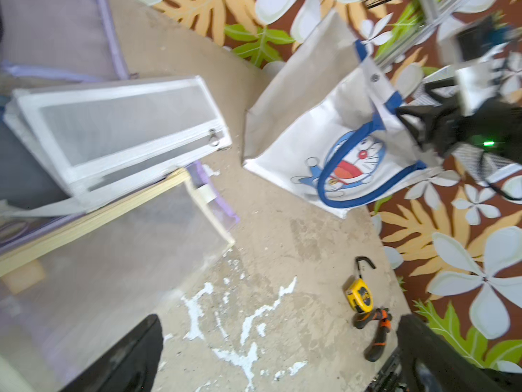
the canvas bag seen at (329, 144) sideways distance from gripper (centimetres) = 8.0 right
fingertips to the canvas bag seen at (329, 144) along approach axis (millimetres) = 330
